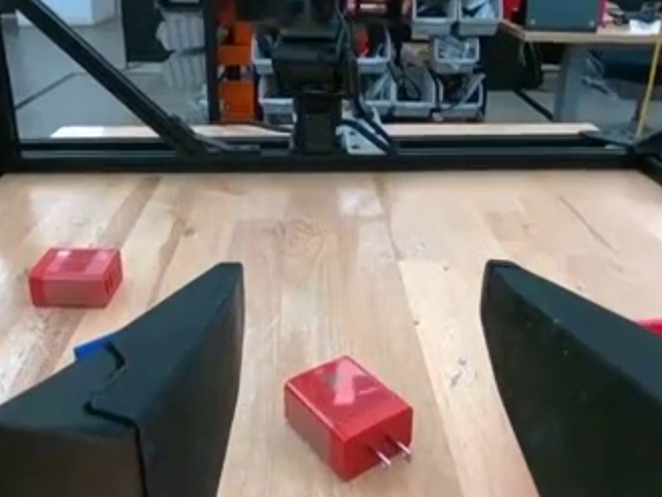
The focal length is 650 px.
Operator: if the hand moves 7 cm straight ahead, does it still fall short of the red charger block at pixel (347, 415)
Write 1 for yes and 0 for no.
Robot: 1
